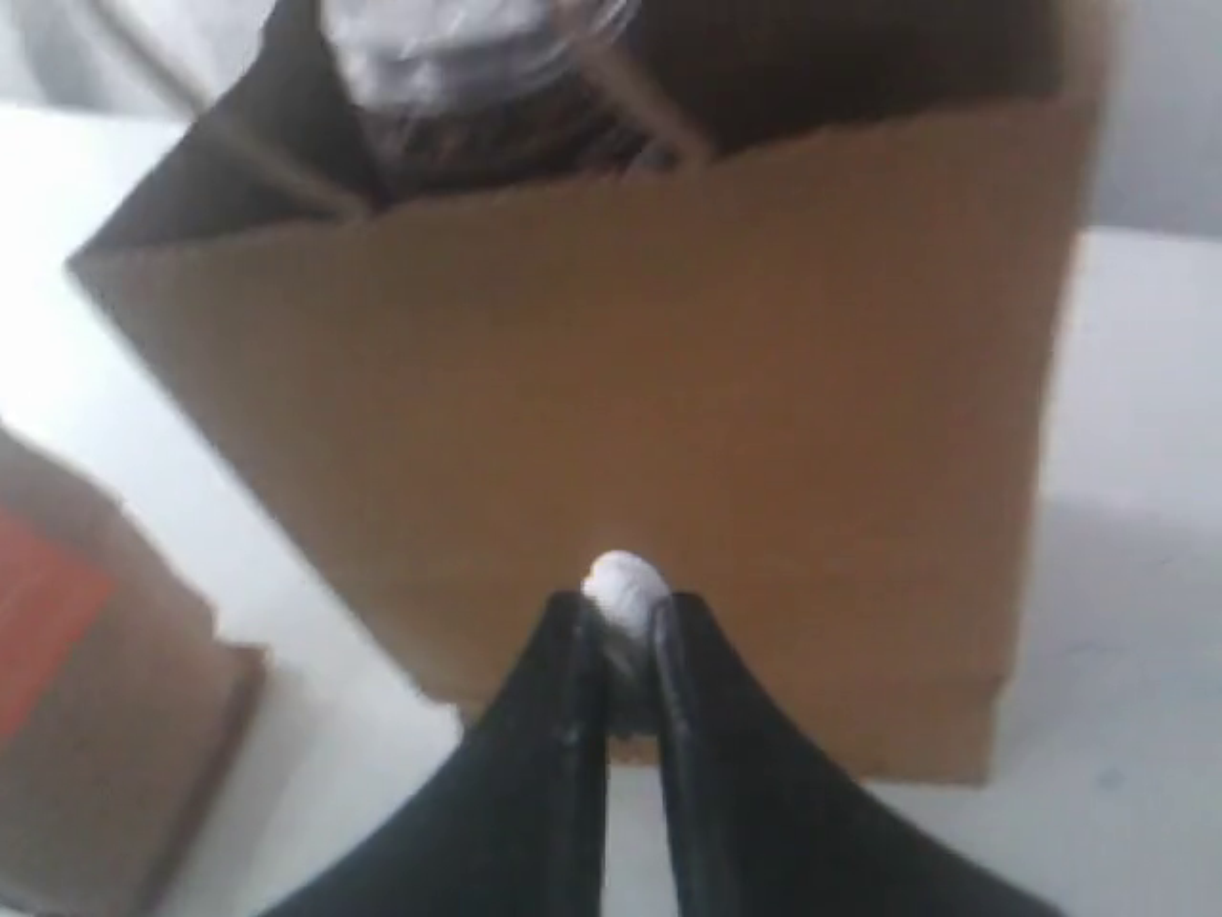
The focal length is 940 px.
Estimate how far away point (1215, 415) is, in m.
0.440
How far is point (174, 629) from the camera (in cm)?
39.5
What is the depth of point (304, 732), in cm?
43.3
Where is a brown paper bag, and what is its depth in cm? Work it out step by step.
Position in the image: (631, 383)
Endpoints: (77, 252), (1043, 398)
Size in the image = sqrt((1043 - 77)^2 + (398 - 252)^2) = 977 px
Real size ≈ 21.5 cm
Distance from the camera = focal length * real size / size in the image = 940 * 21.5 / 977 = 20.7 cm
